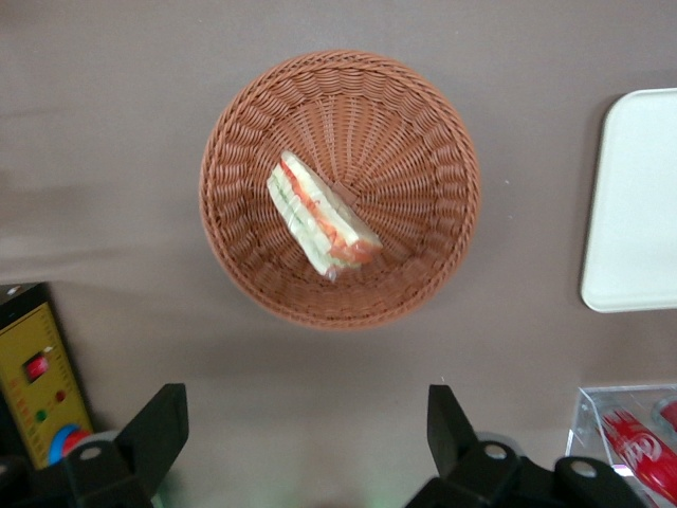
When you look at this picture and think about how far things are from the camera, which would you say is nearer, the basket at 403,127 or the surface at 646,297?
The basket at 403,127
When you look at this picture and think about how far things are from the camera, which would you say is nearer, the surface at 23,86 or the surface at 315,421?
The surface at 23,86
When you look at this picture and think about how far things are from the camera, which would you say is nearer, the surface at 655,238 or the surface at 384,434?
The surface at 655,238
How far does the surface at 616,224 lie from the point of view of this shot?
49.5 cm
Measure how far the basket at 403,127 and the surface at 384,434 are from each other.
42.5 cm
